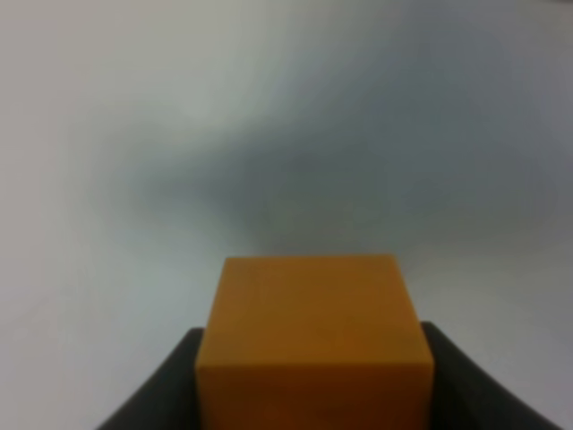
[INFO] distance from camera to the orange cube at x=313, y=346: 107 millimeters
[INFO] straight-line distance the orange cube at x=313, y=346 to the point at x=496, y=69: 100 millimeters
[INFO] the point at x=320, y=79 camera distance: 160 millimeters
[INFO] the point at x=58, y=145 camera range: 170 millimeters
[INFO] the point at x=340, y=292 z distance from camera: 123 millimeters
